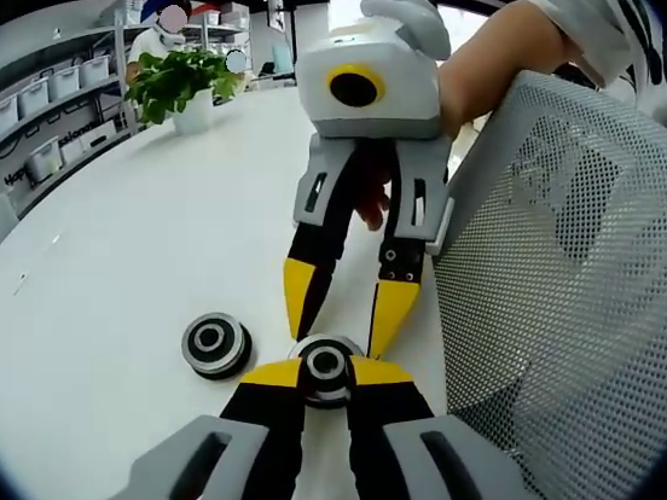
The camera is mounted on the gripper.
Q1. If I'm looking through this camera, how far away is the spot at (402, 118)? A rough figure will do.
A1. 115mm

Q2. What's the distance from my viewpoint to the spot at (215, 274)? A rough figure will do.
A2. 199mm

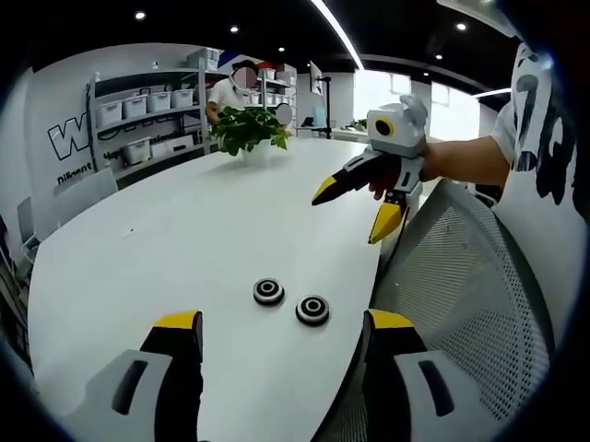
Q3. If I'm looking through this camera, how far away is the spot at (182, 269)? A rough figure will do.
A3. 313mm

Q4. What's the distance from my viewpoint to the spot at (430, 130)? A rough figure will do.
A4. 3730mm

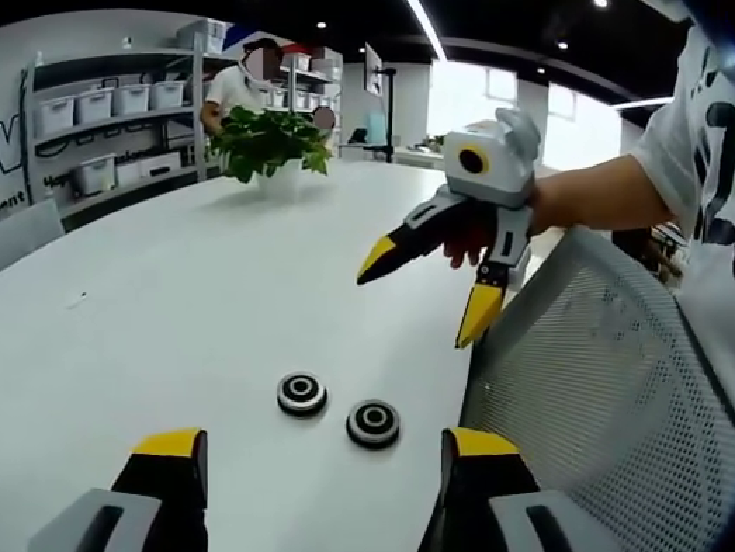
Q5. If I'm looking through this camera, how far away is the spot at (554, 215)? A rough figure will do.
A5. 260mm

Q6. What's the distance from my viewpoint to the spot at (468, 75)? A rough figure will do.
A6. 4255mm

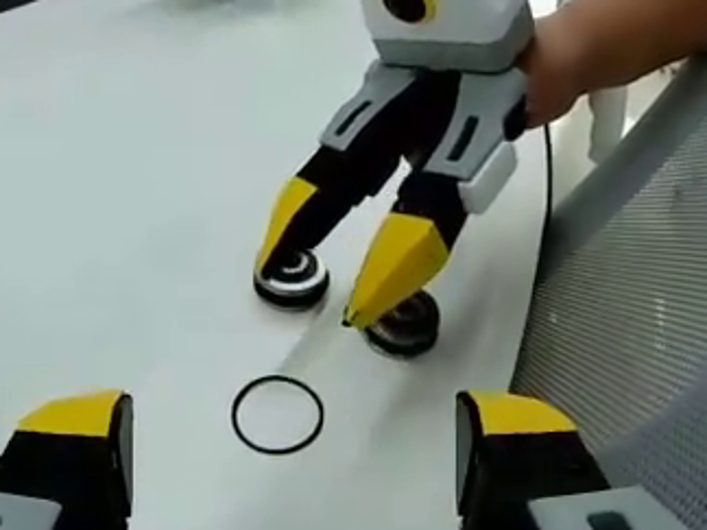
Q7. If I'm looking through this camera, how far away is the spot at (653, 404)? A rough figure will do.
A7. 196mm

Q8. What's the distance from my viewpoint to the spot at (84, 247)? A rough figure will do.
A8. 276mm

